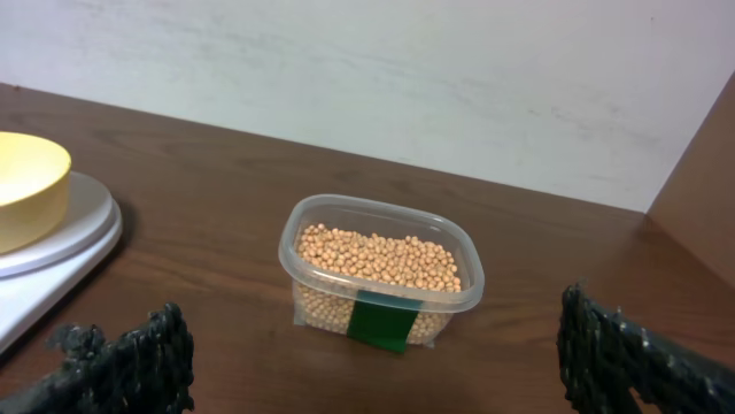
The axial distance from the jaws to the white scale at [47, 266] is 6 in.
To line the gripper up with the pale-yellow bowl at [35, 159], it needs to move 11 in left.
To grasp the green label, the jaws have to slide right.
Compared with the jaws, the white scale is off to the left.
Along the camera's viewing axis, the pale-yellow bowl is 12 in out.
